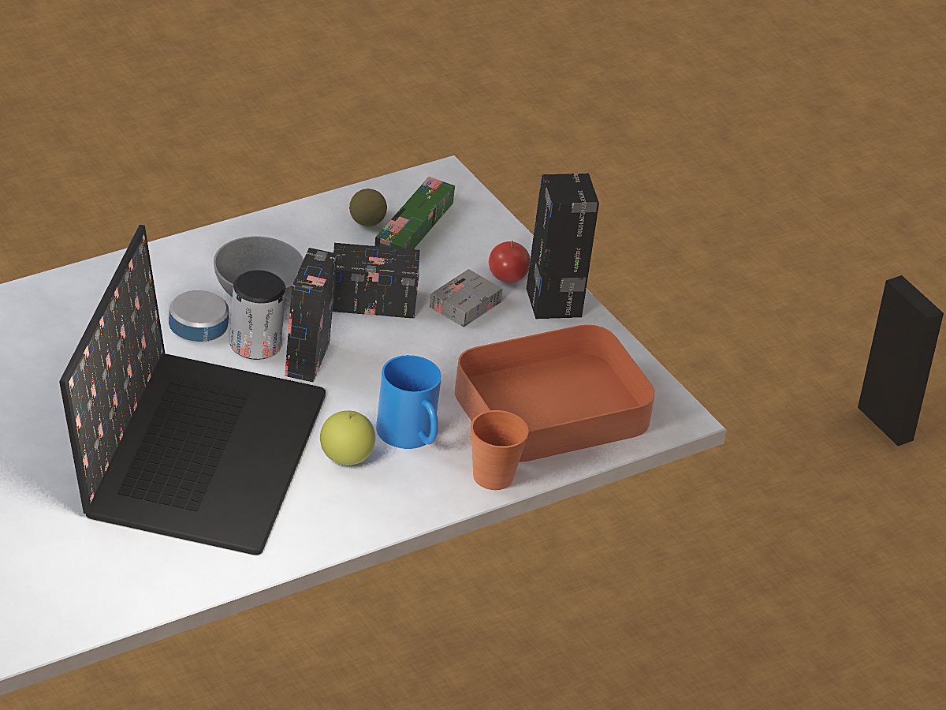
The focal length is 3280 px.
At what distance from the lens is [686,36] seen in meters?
7.108

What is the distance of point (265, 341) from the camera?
15.264 feet

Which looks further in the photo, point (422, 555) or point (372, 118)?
point (372, 118)

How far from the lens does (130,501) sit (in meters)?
4.396

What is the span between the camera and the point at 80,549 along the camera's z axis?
4330 mm

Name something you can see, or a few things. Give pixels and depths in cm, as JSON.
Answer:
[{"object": "can", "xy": [199, 315], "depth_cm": 468.4}, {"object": "box", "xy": [466, 297], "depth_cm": 479.2}]

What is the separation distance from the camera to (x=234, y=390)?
459.6 centimetres

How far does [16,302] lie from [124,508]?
1.575ft

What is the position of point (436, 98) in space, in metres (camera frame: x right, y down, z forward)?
(-0.076, -0.534, 6.829)

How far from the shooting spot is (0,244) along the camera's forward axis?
629.5 centimetres

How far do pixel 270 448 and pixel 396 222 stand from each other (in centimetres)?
54.1

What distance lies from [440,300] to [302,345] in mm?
269

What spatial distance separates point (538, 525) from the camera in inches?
228.90

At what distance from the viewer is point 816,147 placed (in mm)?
6826

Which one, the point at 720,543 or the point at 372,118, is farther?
the point at 372,118

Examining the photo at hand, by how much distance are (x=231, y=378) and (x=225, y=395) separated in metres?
0.040

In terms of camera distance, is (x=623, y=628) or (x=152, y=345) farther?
(x=623, y=628)

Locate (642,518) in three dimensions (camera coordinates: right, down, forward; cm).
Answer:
(30.3, 29.2, 585.5)
